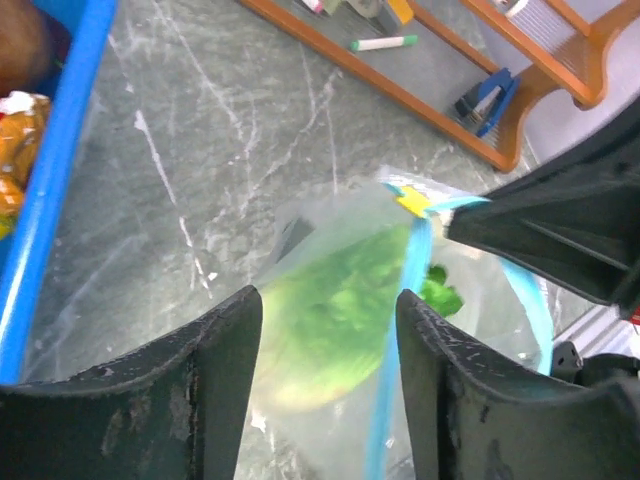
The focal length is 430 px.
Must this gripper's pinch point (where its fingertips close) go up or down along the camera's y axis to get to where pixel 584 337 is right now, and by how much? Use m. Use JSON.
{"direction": "down", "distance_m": 0.135}

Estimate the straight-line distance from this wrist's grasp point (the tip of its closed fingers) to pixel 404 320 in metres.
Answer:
0.033

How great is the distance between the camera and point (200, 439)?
0.090 meters

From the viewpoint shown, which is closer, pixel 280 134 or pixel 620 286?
pixel 620 286

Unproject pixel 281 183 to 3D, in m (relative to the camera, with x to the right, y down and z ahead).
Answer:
(-0.042, -0.062, 0.477)

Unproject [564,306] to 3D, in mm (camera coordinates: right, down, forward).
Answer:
(382, 104, 650)

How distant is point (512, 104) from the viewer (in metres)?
0.666

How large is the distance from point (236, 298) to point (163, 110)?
369 mm

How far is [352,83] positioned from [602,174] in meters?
0.452

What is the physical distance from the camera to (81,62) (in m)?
0.287

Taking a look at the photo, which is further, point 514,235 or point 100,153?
point 100,153

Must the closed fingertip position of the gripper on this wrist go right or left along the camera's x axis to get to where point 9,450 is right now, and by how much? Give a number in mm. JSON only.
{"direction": "left", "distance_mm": 34}

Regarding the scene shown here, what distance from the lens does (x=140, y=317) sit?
0.378 m

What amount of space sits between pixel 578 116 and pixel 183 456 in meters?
0.804

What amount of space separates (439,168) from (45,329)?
48.9 centimetres

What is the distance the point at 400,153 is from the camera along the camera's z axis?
57.3 centimetres

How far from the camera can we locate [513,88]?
64.8cm

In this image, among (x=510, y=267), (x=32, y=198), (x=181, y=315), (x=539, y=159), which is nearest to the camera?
(x=510, y=267)

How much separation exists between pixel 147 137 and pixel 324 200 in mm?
193

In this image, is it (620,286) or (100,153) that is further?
(100,153)

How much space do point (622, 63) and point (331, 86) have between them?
1.476 ft

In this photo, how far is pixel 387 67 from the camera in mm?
591

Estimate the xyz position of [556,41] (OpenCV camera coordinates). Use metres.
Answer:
(0.329, -0.276, 0.578)

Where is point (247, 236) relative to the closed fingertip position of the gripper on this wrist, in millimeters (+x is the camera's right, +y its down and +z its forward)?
(-76, -22, 294)

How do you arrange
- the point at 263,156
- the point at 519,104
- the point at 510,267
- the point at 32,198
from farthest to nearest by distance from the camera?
1. the point at 519,104
2. the point at 263,156
3. the point at 32,198
4. the point at 510,267

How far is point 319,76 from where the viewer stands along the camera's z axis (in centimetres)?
54.3

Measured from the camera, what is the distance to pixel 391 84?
569mm
